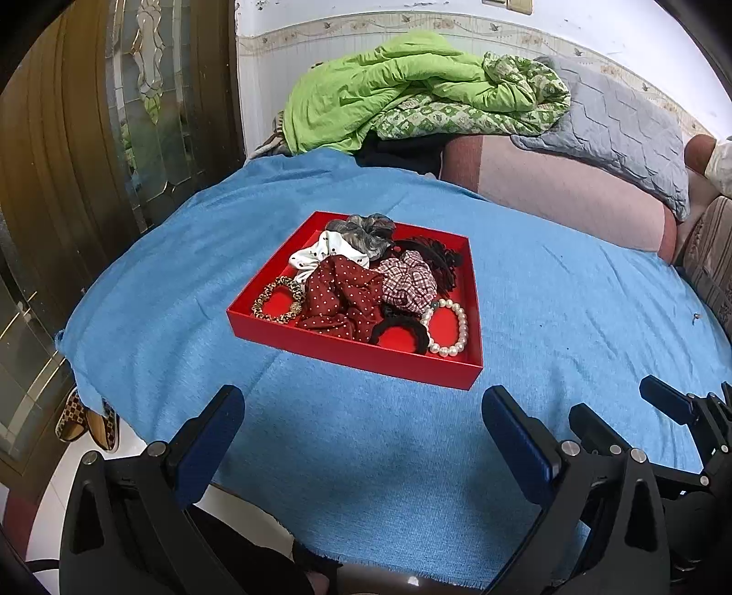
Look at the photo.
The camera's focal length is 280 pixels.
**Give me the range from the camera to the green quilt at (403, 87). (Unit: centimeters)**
60.8cm from the camera.

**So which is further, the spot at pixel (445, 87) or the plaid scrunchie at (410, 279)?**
I think the spot at pixel (445, 87).

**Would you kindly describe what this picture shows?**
A red tray of assorted scrunchies and hair ties sits on a blue cloth-covered surface, with black gripper jaws visible at the lower edges of the view.

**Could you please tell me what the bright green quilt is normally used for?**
Keeping warm in bed

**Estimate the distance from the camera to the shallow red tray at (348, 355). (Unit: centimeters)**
Approximately 23.9cm.

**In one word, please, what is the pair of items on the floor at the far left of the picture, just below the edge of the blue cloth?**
Shoes

